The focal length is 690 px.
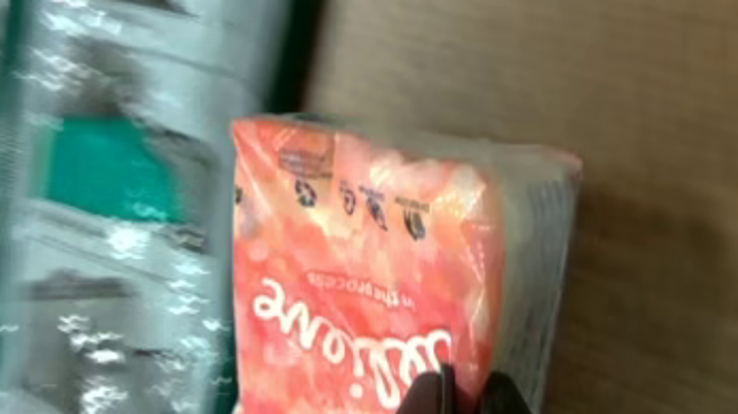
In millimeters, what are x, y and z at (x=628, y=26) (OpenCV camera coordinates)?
(46, -32, 115)

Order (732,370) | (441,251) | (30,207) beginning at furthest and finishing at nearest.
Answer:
(30,207), (732,370), (441,251)

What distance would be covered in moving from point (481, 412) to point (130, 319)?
0.097 meters

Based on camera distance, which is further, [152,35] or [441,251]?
[152,35]

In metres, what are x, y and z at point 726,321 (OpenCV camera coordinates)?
(0.061, 0.020, 0.113)

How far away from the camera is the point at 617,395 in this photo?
0.405 ft

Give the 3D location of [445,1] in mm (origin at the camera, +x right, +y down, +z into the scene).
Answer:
(15, -40, 130)

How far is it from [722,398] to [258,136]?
90mm

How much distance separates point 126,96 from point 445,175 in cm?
8.8

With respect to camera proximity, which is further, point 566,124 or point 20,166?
point 20,166

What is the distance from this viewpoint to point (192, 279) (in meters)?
0.151

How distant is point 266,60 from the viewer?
0.458ft

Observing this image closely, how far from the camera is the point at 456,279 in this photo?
0.296 feet

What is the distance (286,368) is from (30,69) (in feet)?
0.325

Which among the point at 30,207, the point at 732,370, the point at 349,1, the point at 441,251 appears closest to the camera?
the point at 441,251

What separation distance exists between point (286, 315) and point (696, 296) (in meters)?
0.069

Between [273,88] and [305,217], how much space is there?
0.046m

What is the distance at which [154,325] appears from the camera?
156 mm

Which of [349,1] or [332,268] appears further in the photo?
[349,1]

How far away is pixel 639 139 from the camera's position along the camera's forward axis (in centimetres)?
11.6

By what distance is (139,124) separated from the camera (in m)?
0.151

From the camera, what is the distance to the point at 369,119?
140mm

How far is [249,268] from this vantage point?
116mm
